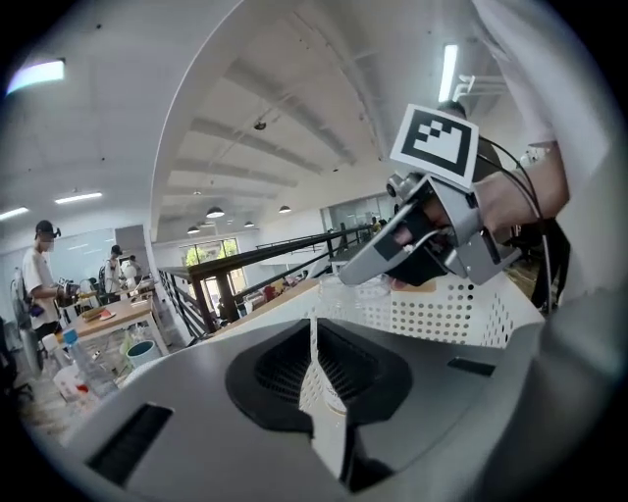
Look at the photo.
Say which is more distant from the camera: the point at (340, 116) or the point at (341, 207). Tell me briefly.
The point at (341, 207) is further away.

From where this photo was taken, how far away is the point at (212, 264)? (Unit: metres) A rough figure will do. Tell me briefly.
About 0.7 m.

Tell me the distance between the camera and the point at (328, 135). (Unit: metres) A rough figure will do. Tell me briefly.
Somewhere near 3.4 m.

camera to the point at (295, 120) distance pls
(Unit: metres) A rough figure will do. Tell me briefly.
The camera is 2.4 m from the point at (295, 120).

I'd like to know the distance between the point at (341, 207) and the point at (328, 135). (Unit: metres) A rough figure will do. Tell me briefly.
2.9 m

